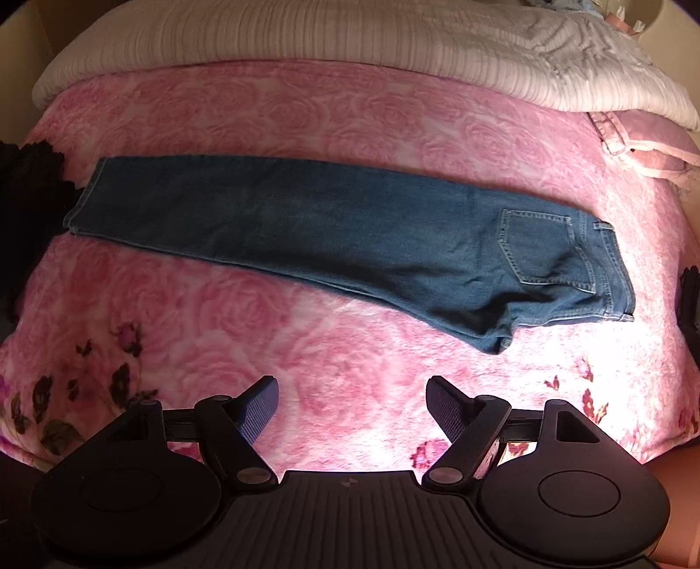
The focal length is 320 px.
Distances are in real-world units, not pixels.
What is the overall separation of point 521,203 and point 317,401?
43.6cm

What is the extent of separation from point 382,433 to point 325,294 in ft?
0.553

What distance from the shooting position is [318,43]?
51.5cm

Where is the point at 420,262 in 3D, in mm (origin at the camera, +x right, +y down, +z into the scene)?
(95, -57, 403)

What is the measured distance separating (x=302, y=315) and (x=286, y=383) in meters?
0.078

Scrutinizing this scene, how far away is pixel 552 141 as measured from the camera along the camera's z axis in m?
0.573

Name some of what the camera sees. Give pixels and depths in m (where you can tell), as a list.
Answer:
- striped white duvet (350,39): 0.512 m
- pink pillow (647,145)
- jeans (350,244): 0.392 m

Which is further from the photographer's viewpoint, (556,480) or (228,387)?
(228,387)

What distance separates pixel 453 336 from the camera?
1.248 feet

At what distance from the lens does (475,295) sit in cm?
39.5

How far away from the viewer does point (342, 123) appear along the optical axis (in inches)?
19.27

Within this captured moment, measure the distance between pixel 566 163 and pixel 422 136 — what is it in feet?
1.192

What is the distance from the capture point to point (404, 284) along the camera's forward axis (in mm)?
380

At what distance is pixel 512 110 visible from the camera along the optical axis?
1.921 feet

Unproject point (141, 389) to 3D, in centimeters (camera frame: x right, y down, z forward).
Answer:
(-22.2, 8.9, 30.0)

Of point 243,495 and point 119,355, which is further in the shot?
point 119,355

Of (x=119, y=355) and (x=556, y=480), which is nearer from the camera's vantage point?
(x=556, y=480)

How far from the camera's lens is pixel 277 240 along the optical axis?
378 millimetres
